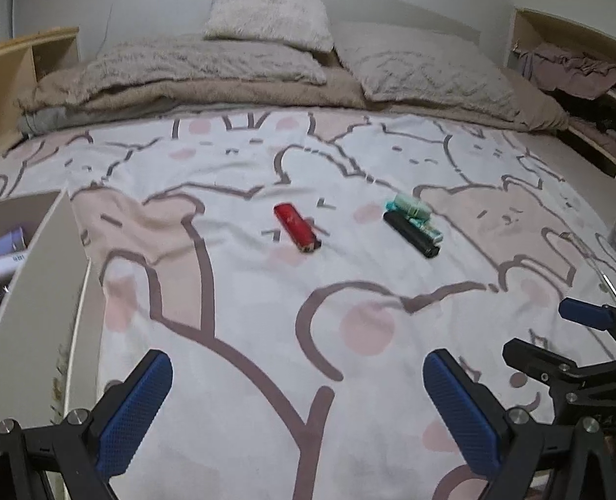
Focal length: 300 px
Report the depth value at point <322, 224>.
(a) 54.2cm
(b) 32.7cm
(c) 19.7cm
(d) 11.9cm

(b)

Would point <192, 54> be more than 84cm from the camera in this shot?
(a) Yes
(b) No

(b)

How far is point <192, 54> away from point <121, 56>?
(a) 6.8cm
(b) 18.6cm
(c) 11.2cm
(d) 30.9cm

(b)

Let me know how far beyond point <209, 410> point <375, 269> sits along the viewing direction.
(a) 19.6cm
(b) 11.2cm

(b)

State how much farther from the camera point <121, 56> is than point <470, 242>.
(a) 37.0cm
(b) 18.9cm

(b)

